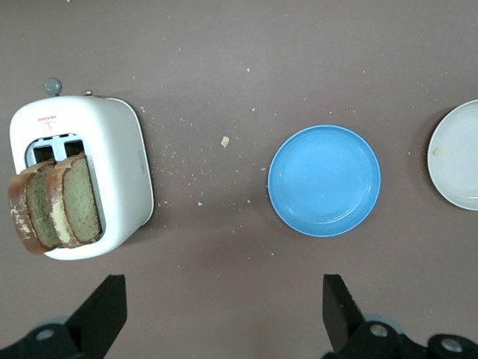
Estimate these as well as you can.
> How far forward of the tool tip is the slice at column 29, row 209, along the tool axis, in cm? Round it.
Around 21 centimeters
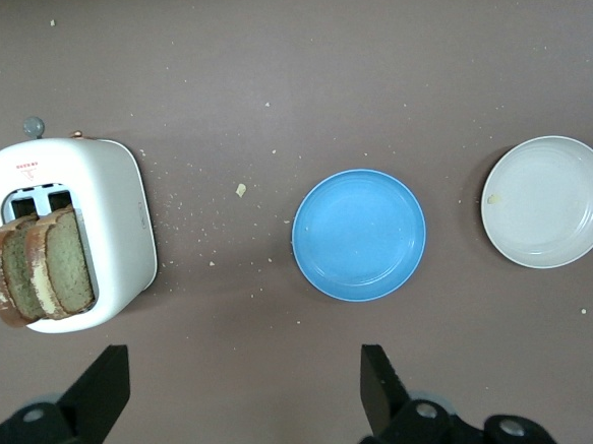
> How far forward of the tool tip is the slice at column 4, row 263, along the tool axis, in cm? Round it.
Around 21 centimeters
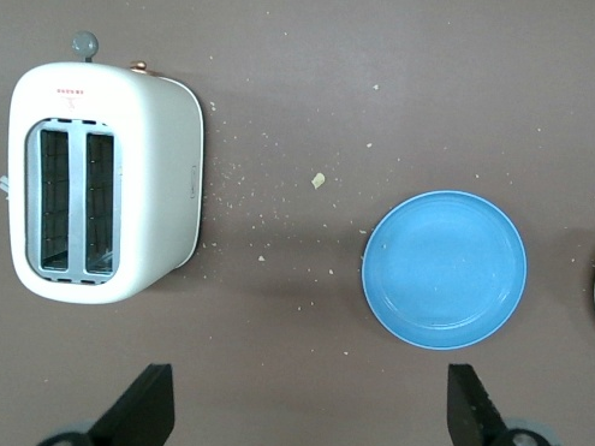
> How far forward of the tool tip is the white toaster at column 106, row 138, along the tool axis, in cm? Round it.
Around 27 centimeters
